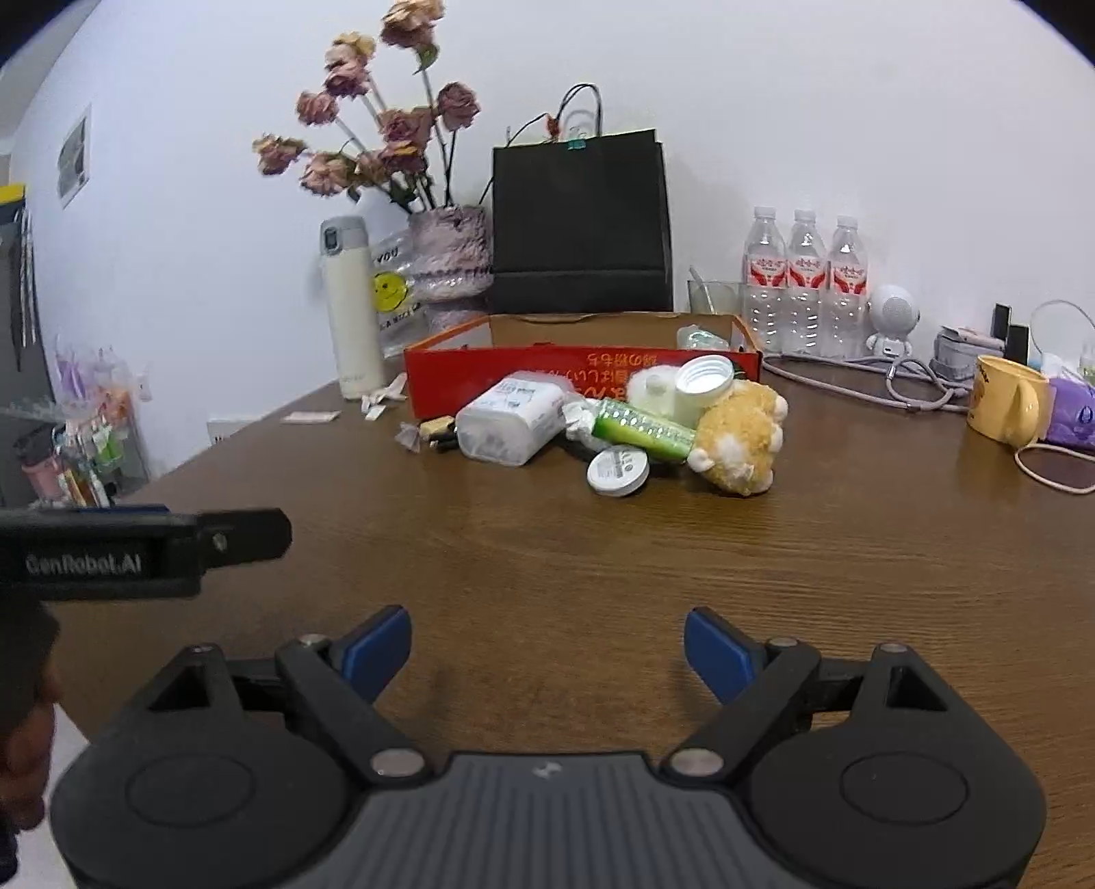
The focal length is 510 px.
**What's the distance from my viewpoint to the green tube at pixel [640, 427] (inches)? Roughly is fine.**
Seen from the camera, the green tube at pixel [640, 427] lies at a depth of 13in.

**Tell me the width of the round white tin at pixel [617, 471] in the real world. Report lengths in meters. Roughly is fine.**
From the image, the width of the round white tin at pixel [617, 471] is estimated at 0.04m.

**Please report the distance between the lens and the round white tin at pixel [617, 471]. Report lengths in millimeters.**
The depth of the round white tin at pixel [617, 471] is 327mm.

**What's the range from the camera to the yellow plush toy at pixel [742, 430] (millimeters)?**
The yellow plush toy at pixel [742, 430] lies at roughly 298mm from the camera.

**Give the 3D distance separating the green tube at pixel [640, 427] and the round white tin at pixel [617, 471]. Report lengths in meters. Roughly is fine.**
The direct distance between the green tube at pixel [640, 427] and the round white tin at pixel [617, 471] works out to 0.03m.

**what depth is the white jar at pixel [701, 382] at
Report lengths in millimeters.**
Looking through the camera, the white jar at pixel [701, 382] is about 325mm away.

